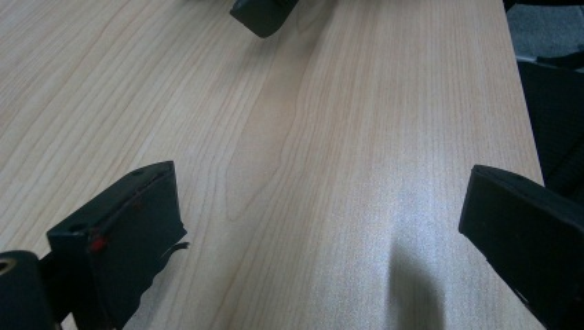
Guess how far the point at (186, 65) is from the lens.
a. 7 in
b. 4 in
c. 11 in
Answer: a. 7 in
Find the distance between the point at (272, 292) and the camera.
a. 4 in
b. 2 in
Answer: a. 4 in
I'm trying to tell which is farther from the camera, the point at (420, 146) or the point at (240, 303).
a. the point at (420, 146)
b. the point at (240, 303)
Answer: a. the point at (420, 146)
